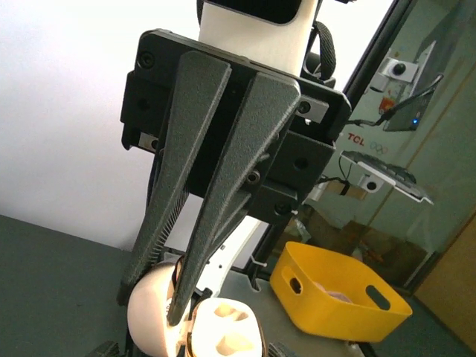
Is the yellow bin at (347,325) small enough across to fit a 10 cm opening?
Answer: no
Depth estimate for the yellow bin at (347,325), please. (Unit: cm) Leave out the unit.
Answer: 70.7
